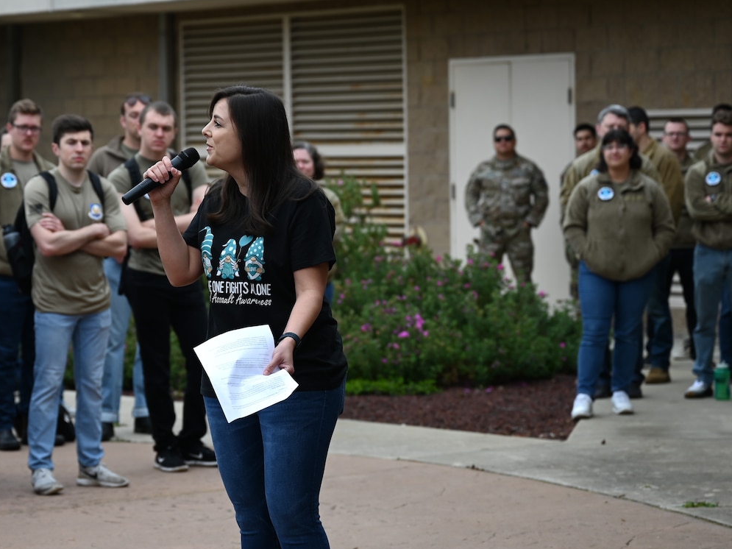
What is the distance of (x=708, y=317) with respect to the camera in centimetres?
1237

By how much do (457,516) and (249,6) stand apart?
12.3 meters

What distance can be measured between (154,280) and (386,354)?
12.4 ft

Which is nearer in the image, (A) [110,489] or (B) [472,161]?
(A) [110,489]

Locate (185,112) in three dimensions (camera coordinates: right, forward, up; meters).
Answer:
(-2.29, 20.26, 2.05)

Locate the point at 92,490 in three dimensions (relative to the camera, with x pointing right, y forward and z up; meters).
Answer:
(-1.56, 9.02, -1.23)

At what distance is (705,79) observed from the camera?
1578 centimetres

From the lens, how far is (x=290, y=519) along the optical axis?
4.98m

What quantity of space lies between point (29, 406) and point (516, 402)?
425cm

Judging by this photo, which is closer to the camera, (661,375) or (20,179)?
(20,179)

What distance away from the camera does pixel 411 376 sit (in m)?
12.9

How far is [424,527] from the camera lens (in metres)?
7.95

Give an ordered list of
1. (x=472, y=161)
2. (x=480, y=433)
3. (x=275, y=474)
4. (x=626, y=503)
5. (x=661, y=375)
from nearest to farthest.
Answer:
(x=275, y=474), (x=626, y=503), (x=480, y=433), (x=661, y=375), (x=472, y=161)

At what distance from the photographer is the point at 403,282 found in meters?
14.0

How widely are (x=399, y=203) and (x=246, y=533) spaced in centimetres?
1321

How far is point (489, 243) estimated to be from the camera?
15149 mm

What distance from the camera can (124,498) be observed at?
345 inches

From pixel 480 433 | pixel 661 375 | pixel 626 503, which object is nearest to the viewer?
pixel 626 503

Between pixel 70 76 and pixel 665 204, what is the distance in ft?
37.7

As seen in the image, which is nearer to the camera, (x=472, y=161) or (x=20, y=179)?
(x=20, y=179)

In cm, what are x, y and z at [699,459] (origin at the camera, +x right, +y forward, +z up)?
(200, 970, -111)

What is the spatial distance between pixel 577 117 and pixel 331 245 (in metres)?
11.8

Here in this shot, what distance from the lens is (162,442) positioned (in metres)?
9.57
